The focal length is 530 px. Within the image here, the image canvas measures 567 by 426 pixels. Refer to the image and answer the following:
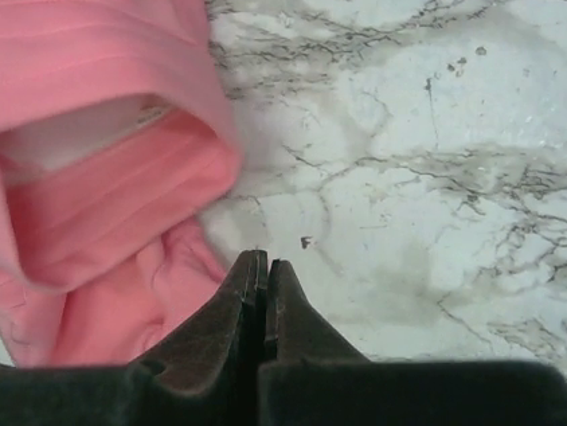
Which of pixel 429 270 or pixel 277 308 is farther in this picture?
pixel 429 270

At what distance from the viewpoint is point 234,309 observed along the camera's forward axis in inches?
4.07

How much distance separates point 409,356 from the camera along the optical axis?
0.324m

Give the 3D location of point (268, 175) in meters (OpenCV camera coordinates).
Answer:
(-0.010, -0.024, 0.338)

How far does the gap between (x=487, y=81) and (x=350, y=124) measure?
0.084 meters

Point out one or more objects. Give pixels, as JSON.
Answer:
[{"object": "jacket", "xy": [35, 39]}]

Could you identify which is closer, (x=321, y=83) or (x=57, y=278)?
(x=57, y=278)

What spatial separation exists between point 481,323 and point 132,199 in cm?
21.6

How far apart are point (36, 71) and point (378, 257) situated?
211 mm

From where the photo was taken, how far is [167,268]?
0.322 meters

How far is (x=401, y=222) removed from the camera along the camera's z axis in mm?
321

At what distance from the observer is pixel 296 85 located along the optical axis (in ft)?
1.085

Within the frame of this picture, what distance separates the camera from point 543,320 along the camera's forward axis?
0.305 meters

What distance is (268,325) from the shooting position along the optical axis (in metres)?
0.097

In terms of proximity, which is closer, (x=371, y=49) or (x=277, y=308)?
(x=277, y=308)

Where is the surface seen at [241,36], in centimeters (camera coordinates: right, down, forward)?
(-2.7, -11.3, 33.7)

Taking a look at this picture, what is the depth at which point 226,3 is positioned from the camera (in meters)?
0.339

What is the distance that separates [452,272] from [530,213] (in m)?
0.057
